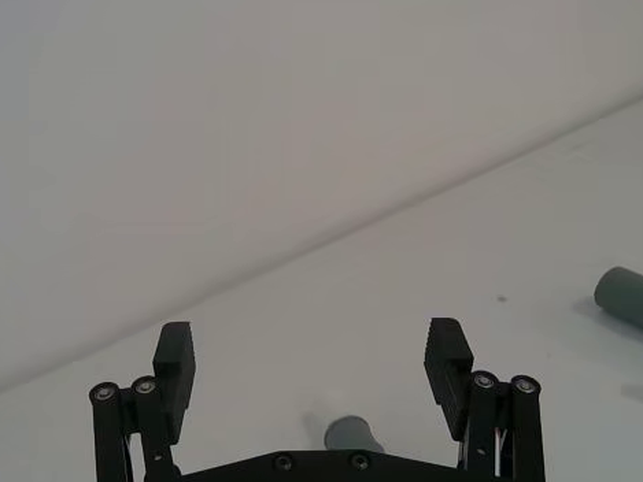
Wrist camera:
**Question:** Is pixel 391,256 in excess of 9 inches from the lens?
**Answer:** Yes

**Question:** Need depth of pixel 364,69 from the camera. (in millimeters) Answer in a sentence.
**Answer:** Measured from the camera, pixel 364,69 is 453 millimeters away.

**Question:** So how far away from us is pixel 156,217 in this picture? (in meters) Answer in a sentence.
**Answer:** In this image, the depth of pixel 156,217 is roughly 0.389 meters.

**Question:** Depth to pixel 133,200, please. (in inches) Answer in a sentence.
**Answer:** Pixel 133,200 lies at roughly 14.7 inches from the camera.

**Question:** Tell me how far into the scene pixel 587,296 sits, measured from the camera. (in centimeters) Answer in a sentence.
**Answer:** The distance between the lens and pixel 587,296 is 39.0 centimeters.

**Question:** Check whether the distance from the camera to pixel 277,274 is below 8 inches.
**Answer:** No

